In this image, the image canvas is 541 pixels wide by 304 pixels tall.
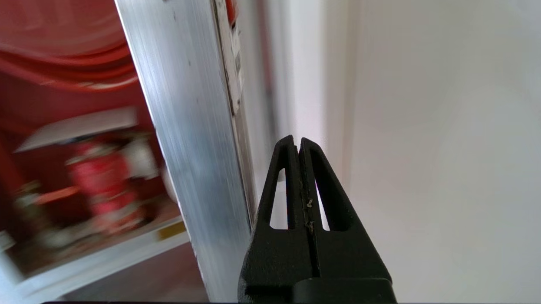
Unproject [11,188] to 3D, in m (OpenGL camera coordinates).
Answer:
(-0.521, -0.073, -0.570)

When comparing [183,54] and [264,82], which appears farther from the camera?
[264,82]

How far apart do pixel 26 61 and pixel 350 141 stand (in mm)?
593

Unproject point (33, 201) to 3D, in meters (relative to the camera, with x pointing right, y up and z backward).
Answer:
(-0.491, -0.102, -0.585)

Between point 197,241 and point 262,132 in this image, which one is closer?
point 197,241

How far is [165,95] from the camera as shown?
0.288 meters

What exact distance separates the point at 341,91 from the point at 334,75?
1.37 inches

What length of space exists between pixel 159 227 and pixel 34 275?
0.821 ft

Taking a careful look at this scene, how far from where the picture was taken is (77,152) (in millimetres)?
602

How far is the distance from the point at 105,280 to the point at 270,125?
21.15 inches

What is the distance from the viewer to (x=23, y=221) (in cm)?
59.3

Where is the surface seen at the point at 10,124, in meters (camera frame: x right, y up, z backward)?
(-0.520, 0.055, -0.568)

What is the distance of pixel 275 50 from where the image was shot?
0.680 metres

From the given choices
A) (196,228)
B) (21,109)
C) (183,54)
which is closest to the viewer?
(183,54)

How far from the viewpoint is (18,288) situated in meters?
0.569

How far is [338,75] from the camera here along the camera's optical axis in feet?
1.738

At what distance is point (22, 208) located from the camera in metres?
0.581

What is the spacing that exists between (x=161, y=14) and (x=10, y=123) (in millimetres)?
529

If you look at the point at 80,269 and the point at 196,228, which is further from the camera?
the point at 80,269

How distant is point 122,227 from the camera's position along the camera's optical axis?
66.7cm

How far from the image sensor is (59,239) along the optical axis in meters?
0.644

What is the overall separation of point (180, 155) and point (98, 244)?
490 millimetres

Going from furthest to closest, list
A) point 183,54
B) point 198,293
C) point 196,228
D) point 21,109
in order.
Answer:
point 198,293, point 21,109, point 196,228, point 183,54
